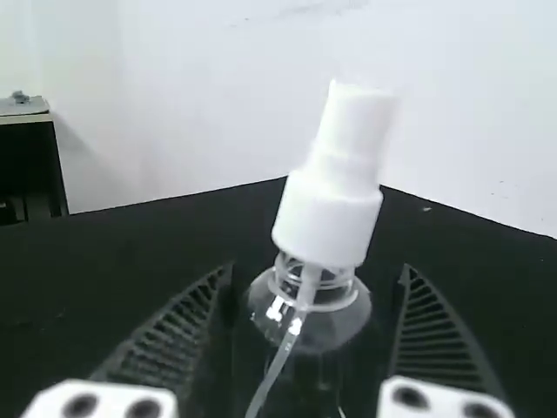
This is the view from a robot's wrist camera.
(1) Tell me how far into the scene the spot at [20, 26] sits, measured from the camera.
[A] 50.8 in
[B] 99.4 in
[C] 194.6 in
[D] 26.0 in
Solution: [A] 50.8 in
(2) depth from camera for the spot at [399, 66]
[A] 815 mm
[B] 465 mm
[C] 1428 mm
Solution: [B] 465 mm
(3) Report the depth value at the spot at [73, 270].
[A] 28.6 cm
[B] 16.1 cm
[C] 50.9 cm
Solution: [A] 28.6 cm
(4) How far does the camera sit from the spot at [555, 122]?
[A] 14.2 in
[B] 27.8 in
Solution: [A] 14.2 in
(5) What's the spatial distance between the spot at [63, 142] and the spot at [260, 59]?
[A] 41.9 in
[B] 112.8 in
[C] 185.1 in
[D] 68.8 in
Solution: [A] 41.9 in
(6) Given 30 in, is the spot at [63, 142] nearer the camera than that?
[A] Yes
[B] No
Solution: [B] No
